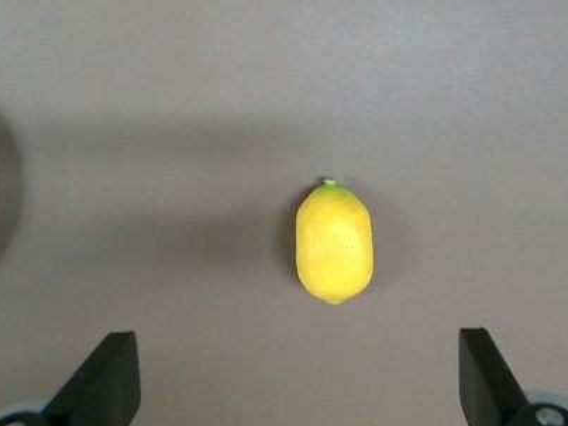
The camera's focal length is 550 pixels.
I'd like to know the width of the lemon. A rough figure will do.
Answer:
Approx. 56 millimetres
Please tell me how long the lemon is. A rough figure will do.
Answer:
Approx. 90 millimetres
